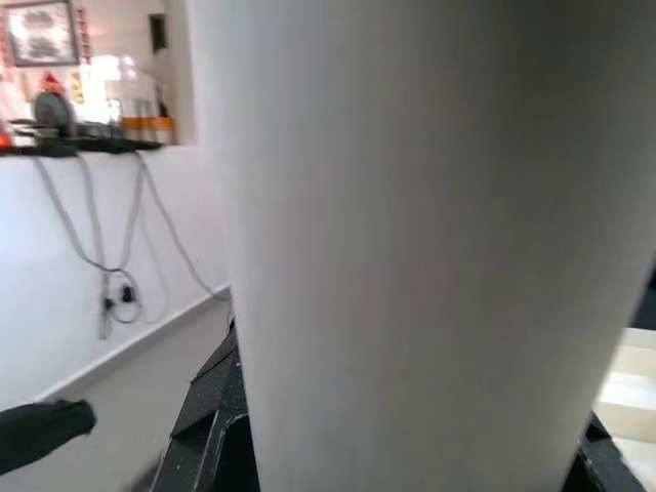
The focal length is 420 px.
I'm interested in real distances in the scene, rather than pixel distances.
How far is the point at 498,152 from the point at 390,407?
0.114 ft

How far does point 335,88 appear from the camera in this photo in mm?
43

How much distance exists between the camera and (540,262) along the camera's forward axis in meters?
0.05

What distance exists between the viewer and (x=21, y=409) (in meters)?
0.18

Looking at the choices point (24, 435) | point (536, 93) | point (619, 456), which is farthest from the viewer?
point (24, 435)

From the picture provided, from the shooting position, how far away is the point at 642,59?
0.132 feet

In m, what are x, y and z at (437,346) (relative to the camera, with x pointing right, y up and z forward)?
(0.013, -0.013, 0.050)

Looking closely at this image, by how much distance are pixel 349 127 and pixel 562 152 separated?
2.2cm

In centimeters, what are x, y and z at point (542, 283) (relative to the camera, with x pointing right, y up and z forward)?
(2.5, -0.5, 4.7)

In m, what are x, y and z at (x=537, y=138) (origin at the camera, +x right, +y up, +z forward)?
(0.021, 0.010, 0.042)

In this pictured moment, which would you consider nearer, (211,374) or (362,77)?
(362,77)

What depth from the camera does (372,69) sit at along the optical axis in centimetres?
4.2

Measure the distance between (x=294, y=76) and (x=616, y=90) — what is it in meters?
0.03

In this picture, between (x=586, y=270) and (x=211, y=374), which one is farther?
(x=211, y=374)

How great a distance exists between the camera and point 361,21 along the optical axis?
0.04 metres

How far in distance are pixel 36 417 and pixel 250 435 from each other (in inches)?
6.51

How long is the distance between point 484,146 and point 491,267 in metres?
0.01

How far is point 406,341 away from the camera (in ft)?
0.17

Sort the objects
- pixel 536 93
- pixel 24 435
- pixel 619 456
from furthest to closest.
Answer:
1. pixel 24 435
2. pixel 619 456
3. pixel 536 93

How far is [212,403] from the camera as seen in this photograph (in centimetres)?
6.8

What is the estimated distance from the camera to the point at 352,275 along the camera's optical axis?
49 mm

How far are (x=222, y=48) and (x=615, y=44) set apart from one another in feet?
0.13
